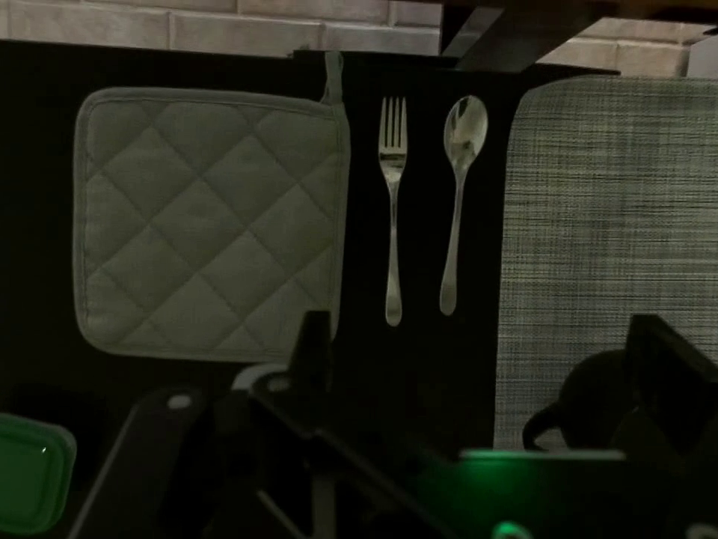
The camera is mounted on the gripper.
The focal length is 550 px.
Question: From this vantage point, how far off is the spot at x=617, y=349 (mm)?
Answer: 462 mm

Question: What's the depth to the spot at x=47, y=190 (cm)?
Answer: 43.6 cm

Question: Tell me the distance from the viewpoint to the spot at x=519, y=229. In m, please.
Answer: 0.445 m

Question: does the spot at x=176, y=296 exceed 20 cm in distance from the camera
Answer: yes

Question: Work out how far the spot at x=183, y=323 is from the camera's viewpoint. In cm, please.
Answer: 45.0 cm

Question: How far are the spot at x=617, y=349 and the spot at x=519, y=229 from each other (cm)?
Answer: 13.5 cm

